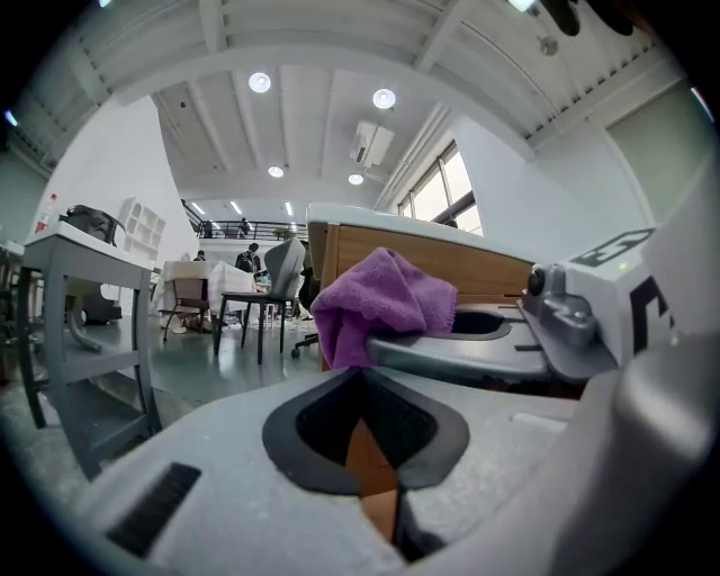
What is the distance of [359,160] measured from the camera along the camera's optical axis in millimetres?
4457

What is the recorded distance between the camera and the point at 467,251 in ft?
0.747

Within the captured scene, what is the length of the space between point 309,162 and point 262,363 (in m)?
5.984

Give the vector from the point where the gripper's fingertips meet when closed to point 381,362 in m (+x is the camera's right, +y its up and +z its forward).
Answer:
(0.005, 0.007, -0.015)

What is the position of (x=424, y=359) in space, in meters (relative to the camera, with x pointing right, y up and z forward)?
(0.032, -0.037, 0.077)

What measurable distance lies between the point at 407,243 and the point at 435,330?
127 millimetres

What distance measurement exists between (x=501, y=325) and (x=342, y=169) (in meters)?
6.402

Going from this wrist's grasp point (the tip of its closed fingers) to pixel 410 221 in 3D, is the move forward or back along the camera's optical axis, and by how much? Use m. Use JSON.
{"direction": "forward", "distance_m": 0.098}

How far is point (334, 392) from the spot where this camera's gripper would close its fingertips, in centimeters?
4.0

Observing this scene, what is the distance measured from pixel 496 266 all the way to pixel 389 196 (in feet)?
21.579

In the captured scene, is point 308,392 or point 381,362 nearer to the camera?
point 308,392

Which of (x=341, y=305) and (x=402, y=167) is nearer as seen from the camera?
(x=341, y=305)

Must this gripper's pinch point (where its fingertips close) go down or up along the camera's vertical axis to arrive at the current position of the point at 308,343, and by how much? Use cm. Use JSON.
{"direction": "down", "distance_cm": 39.3}

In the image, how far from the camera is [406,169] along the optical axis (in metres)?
4.665

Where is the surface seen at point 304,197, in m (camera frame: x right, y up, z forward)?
(-2.062, 3.211, 5.699)

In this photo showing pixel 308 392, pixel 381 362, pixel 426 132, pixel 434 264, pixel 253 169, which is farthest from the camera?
pixel 253 169

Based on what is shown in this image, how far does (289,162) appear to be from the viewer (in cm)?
464.1

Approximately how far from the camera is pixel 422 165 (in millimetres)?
4266

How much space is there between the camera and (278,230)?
5845mm

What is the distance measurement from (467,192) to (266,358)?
4.281 m

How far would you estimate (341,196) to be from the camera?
597.4 centimetres

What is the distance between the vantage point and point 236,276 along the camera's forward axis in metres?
1.233

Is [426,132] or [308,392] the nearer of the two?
[308,392]

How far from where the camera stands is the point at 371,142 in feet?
13.091

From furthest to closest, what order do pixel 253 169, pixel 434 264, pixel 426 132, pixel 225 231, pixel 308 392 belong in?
pixel 225 231 → pixel 253 169 → pixel 426 132 → pixel 434 264 → pixel 308 392

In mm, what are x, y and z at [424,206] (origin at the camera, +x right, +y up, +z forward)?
(1931, 2354, 4682)

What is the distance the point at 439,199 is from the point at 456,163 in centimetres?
102.1
